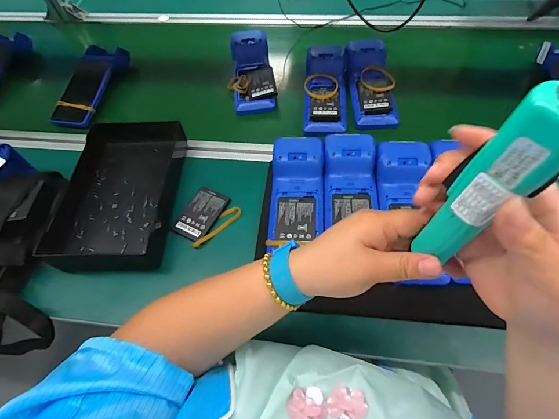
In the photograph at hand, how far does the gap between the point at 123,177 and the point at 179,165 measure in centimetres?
9.5

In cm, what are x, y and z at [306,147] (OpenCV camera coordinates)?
(4.4, -10.0, 53.1)

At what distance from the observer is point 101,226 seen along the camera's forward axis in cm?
54.8

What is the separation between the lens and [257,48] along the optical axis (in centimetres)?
73.0

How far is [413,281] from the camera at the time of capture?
47.5 centimetres

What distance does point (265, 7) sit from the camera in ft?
3.881

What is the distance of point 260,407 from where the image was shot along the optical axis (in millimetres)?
298

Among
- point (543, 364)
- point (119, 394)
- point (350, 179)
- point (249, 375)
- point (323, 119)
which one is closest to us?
point (543, 364)

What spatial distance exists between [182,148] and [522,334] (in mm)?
551

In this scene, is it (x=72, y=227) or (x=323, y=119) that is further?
(x=323, y=119)

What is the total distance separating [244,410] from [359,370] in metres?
0.128

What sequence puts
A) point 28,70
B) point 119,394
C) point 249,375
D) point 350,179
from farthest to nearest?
point 28,70 > point 350,179 > point 249,375 > point 119,394

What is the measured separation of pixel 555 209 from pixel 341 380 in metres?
0.246

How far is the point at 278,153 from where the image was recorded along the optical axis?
1.734 ft

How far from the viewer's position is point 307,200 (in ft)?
1.691

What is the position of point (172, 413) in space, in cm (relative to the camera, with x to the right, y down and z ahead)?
(-9.3, 17.8, 31.1)

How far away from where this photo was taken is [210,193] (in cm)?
56.5

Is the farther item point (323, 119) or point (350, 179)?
point (323, 119)

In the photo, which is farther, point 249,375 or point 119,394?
point 249,375

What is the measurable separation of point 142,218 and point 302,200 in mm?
257

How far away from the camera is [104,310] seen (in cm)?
49.9

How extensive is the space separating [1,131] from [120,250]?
0.432m

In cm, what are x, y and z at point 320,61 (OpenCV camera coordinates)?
(8.5, -30.6, 67.7)
